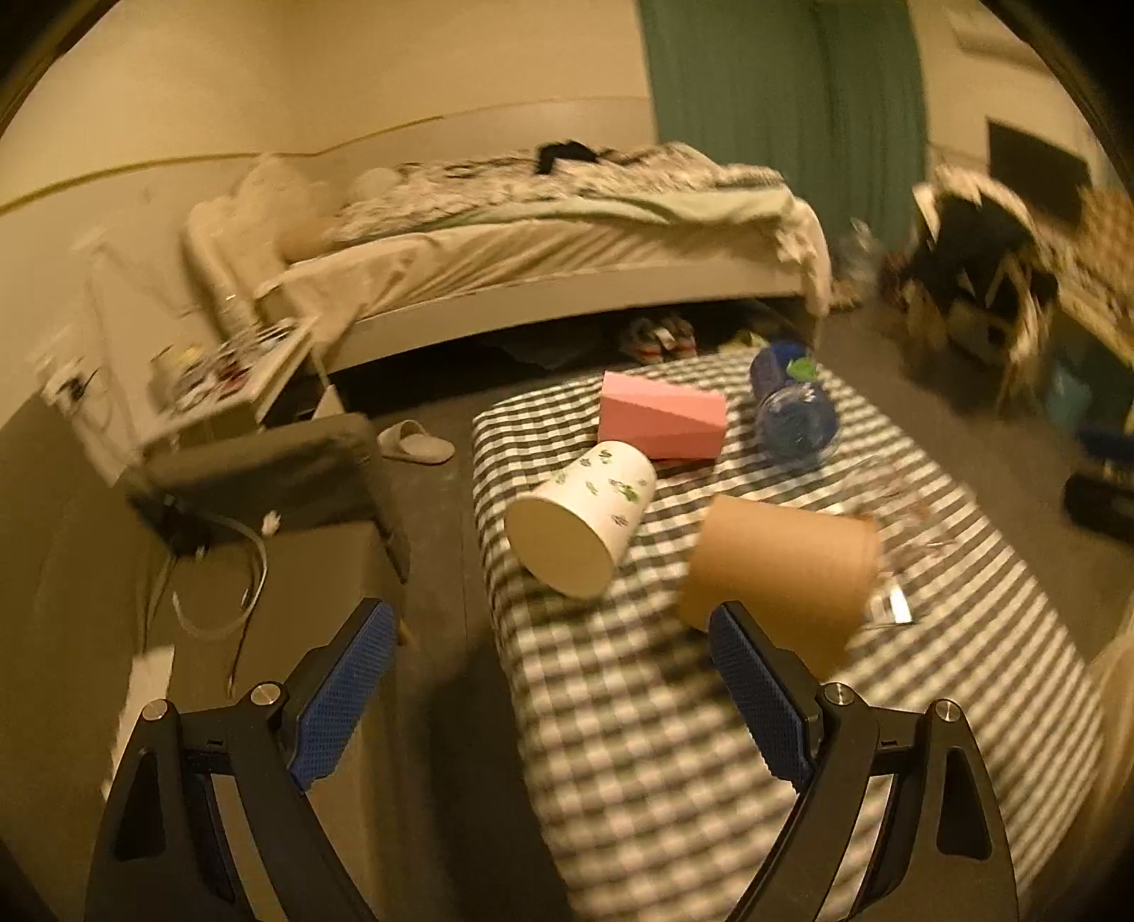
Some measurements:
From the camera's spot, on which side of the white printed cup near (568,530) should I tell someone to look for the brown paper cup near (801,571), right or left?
right
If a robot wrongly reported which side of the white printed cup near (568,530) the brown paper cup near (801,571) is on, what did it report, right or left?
left
